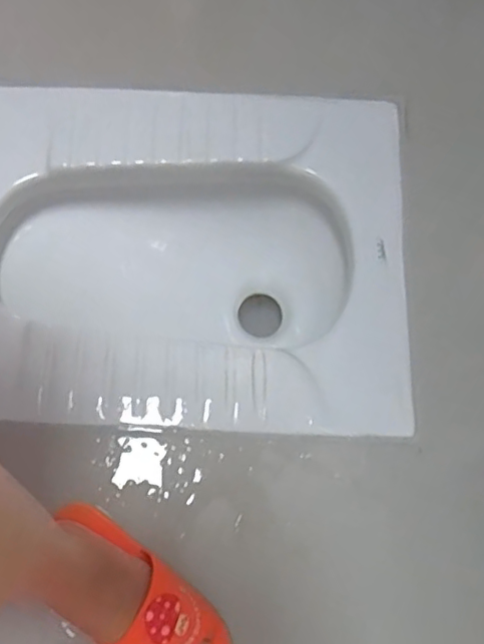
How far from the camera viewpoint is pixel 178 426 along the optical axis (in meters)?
0.635

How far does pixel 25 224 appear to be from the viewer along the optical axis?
74.7 cm

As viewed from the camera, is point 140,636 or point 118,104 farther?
point 118,104

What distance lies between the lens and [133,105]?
0.747 metres

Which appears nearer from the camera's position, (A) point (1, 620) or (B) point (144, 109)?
(A) point (1, 620)

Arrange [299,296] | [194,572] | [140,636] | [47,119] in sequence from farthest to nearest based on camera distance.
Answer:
[299,296], [47,119], [194,572], [140,636]

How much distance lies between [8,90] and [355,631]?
2.394ft

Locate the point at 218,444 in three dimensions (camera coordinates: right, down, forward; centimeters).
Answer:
(-2.4, 12.8, 62.7)

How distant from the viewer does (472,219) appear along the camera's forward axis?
4.014 feet

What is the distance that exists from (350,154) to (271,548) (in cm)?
51.4

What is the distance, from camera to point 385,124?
2.645 ft

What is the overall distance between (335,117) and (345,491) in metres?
0.458

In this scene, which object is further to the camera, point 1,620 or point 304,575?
point 304,575

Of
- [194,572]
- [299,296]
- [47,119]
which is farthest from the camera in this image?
[299,296]

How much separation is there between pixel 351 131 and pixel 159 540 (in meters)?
0.560

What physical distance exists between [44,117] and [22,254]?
0.541 ft

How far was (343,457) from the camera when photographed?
0.629 metres

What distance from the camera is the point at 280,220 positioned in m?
0.828

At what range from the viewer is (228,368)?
646 mm

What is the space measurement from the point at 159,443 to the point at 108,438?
5.5 centimetres

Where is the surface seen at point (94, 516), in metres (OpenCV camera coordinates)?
(-0.142, 0.188, 0.566)

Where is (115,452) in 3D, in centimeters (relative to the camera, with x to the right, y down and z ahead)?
(-13.4, 13.8, 63.0)

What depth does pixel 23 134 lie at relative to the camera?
0.727 meters
